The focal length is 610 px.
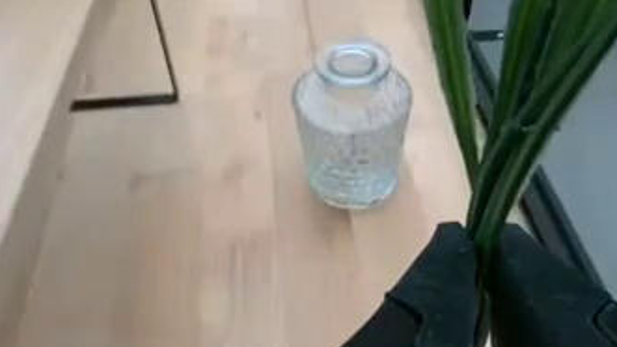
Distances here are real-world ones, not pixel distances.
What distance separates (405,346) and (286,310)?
299 mm

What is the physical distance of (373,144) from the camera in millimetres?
363

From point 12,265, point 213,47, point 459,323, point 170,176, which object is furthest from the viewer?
point 213,47

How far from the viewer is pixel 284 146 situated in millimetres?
452

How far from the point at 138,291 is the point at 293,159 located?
0.14 metres

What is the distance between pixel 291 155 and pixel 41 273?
0.17 m

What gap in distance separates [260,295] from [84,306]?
3.83 inches

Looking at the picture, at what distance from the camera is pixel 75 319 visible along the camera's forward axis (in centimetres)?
36.5

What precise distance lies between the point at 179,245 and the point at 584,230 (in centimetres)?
127.8

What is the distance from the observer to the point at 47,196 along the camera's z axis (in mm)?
245

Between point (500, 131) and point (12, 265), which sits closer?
point (500, 131)

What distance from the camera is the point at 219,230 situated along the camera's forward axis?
401 millimetres

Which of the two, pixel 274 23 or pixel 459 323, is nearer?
pixel 459 323

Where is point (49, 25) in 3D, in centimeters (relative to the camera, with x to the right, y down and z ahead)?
(-11.8, -6.9, 30.1)

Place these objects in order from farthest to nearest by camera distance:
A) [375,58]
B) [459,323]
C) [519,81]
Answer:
[375,58] → [519,81] → [459,323]

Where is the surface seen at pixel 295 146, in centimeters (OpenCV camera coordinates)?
(-0.7, -2.0, 45.1)

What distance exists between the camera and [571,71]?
0.09 metres

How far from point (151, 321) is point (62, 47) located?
157 mm

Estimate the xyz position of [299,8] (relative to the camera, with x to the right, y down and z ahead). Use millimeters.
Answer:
(-7, -161, 593)

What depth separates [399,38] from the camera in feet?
1.78

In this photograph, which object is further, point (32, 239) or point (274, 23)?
point (274, 23)

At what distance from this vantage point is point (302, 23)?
57.3 cm

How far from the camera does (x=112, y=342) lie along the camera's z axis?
352 millimetres
